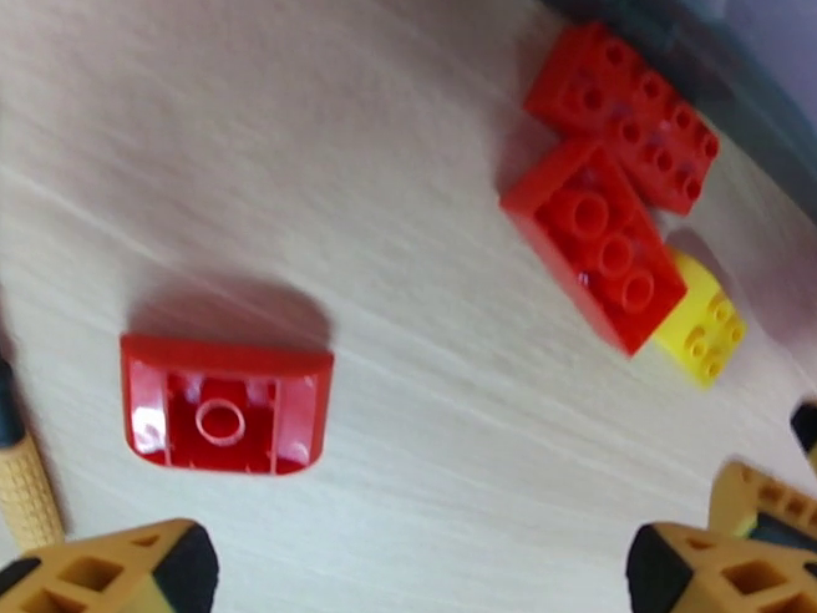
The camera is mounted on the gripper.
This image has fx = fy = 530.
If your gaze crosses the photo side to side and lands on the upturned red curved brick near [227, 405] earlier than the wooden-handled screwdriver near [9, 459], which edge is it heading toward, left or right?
Left
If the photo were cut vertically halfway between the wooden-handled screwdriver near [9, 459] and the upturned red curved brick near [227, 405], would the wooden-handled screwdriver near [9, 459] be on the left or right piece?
Left
